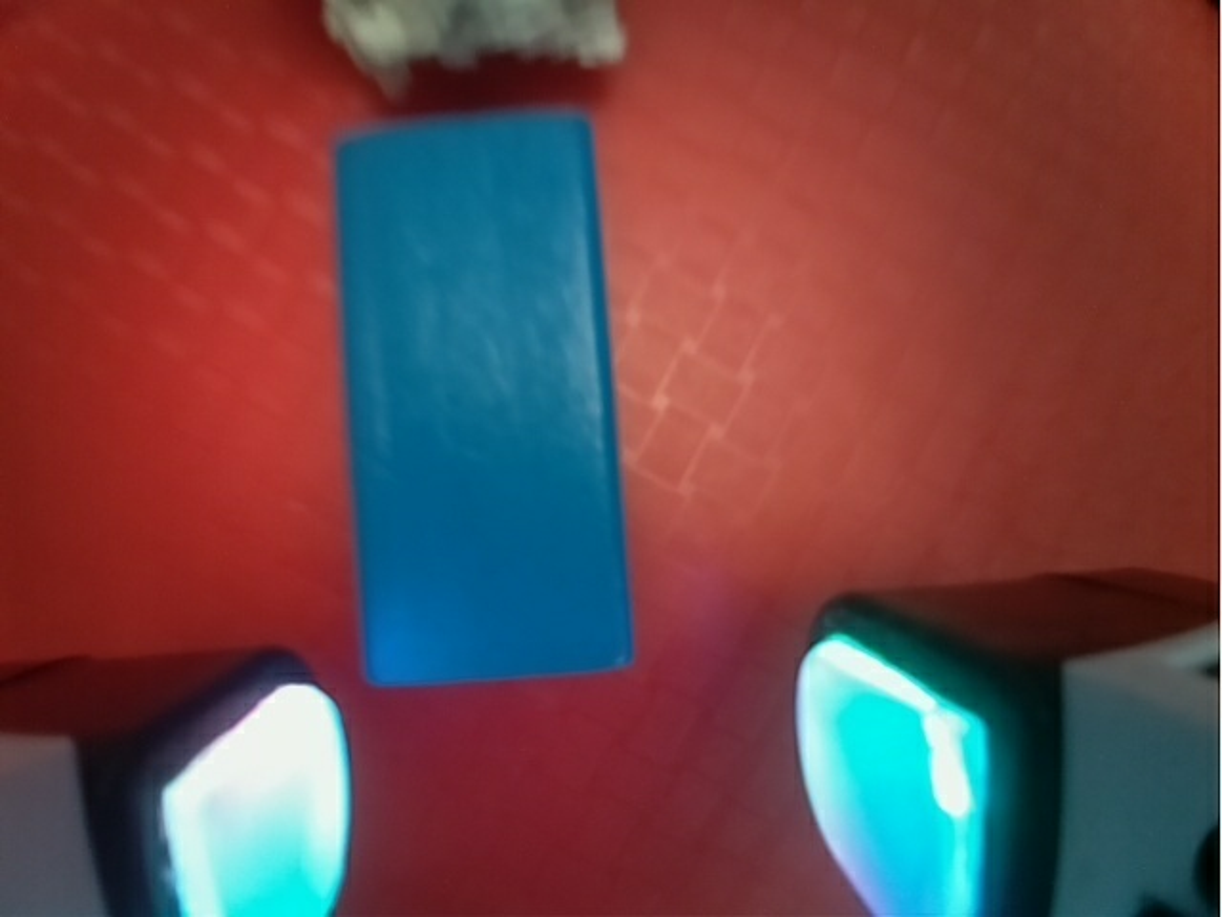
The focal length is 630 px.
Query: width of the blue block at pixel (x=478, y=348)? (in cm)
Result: 2.8 centimetres
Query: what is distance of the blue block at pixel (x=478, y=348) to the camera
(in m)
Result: 0.068 metres
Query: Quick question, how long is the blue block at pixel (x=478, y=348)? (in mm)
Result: 60 millimetres
